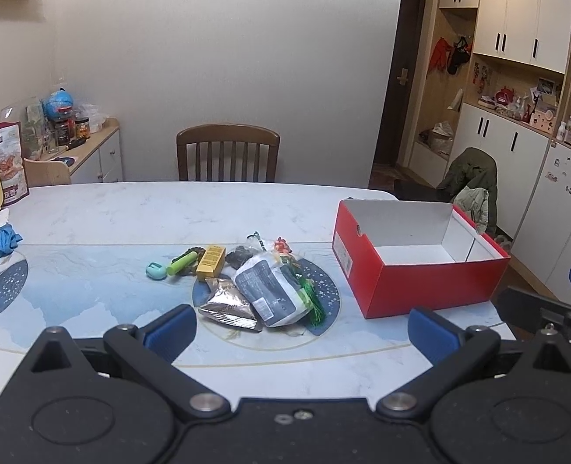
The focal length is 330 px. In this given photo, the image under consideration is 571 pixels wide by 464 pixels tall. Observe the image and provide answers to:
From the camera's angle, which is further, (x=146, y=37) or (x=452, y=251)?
(x=146, y=37)

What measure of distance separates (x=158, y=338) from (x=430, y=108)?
3.055 m

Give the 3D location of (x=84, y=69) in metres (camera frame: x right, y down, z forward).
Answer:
(-0.883, -0.696, 1.088)

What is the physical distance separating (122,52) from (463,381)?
1.517 meters

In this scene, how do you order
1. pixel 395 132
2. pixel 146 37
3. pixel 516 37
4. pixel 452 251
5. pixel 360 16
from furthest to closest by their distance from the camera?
1. pixel 395 132
2. pixel 516 37
3. pixel 360 16
4. pixel 146 37
5. pixel 452 251

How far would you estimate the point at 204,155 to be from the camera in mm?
1427

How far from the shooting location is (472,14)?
2041mm

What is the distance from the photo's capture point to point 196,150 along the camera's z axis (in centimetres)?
138.7

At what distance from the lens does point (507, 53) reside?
5.355ft

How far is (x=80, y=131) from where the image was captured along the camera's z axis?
1.153 m

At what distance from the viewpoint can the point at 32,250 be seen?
530 mm

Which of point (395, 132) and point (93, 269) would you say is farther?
point (395, 132)

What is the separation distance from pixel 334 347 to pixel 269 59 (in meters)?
1.313

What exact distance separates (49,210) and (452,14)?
335.4 centimetres

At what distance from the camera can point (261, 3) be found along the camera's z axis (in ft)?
3.897

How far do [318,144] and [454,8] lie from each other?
6.745 feet

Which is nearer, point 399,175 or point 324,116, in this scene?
point 324,116

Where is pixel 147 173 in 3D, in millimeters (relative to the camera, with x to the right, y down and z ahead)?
(-654, -273, 1437)

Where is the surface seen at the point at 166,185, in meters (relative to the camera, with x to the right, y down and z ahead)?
(-0.319, -0.122, 0.827)

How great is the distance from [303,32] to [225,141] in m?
0.630

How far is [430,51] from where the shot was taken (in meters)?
2.470

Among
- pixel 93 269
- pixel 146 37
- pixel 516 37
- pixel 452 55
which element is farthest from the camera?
pixel 452 55

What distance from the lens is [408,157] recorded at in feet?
9.364
